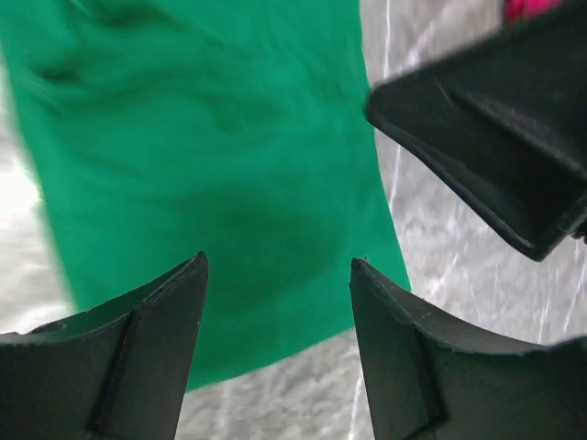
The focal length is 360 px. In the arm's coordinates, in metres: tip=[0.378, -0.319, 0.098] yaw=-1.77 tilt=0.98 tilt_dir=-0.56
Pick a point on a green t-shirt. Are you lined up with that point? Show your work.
Green t-shirt: pixel (211, 156)
Spot straight below the gripper: (224, 251)
Offset right in the image ≈ -0.009 m
Offset up in the image ≈ 0.056 m
Image right, in the arm's axes = (cos(yaw), sin(yaw)) = (cos(-1.77), sin(-1.77)) = (-0.198, -0.980)
Image up, in the arm's axes = (-sin(yaw), cos(yaw)) = (0.980, -0.198)
Move = offset right × image right + offset up × image up = -0.009 × (-0.198, -0.980) + 0.056 × (0.980, -0.198) = (0.057, -0.002) m
New position = tip + move = (0.378, -0.319) + (0.057, -0.002) = (0.435, -0.321) m
Distance to move = √(0.057² + (-0.002)²) = 0.057 m
Lined up (within 0.02 m)? 0.057 ≥ 0.02, so no
